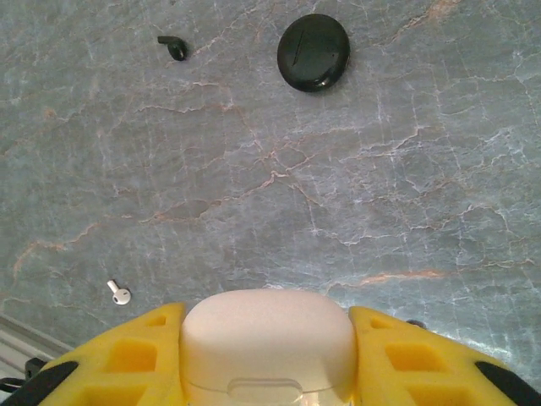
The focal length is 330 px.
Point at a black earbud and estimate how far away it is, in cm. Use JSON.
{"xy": [173, 46], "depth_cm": 26.9}
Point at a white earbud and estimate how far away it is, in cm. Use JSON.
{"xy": [118, 293], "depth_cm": 34.0}
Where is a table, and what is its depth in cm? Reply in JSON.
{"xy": [380, 211], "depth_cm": 22.8}
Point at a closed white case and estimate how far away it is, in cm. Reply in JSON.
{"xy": [267, 326], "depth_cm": 7.4}
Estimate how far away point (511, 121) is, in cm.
19.2
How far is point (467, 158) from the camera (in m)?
0.203
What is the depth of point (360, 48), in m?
0.220
